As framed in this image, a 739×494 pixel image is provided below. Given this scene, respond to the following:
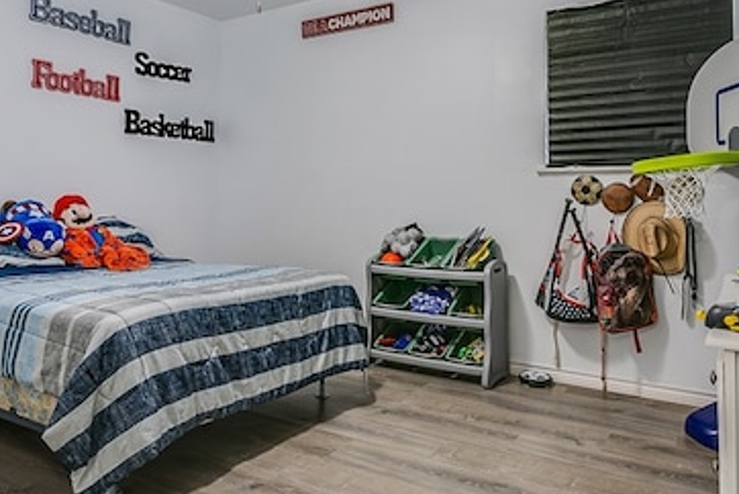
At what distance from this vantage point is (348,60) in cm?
409

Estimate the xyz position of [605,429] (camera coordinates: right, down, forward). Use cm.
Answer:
(108, 82, 280)

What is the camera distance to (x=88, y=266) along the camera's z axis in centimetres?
331

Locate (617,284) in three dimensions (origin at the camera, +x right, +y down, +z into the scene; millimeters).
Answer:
(1279, 179, 3062)

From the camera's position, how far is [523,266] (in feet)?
11.7

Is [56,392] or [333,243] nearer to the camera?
[56,392]

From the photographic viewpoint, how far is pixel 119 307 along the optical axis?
83.7 inches

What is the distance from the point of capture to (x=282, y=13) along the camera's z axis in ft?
14.3

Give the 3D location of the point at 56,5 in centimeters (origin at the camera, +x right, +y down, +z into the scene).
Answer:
(-204, -158, 360)

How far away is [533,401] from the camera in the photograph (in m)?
3.19

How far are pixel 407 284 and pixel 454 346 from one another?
0.56 metres

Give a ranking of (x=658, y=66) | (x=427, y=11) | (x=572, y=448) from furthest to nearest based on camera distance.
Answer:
(x=427, y=11) > (x=658, y=66) > (x=572, y=448)

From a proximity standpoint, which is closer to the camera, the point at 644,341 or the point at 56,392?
the point at 56,392

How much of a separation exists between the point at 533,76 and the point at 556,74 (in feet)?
0.44

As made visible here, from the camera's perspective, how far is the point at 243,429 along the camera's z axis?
282 cm

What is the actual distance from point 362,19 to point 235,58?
1.27m

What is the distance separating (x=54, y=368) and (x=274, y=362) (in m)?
0.88

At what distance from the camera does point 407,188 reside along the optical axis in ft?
12.9

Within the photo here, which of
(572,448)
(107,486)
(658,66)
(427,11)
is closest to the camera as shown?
(107,486)

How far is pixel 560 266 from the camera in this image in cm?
340

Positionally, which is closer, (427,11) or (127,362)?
(127,362)

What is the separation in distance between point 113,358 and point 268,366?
0.75 metres

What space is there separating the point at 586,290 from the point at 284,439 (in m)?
1.82
